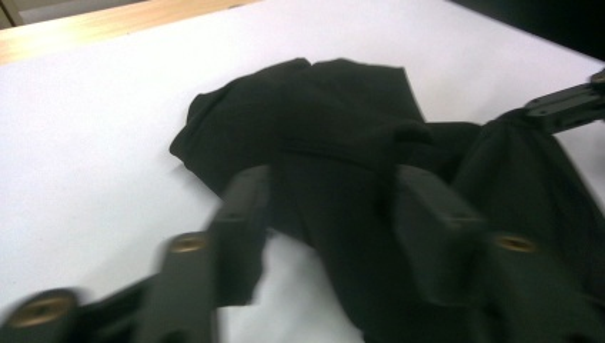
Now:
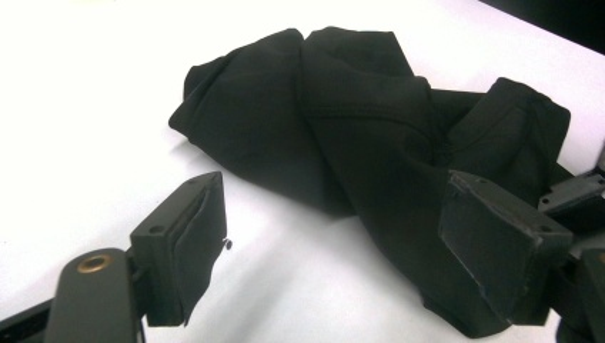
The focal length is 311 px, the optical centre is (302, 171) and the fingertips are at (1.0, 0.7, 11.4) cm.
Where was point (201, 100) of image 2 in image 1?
[199, 127]
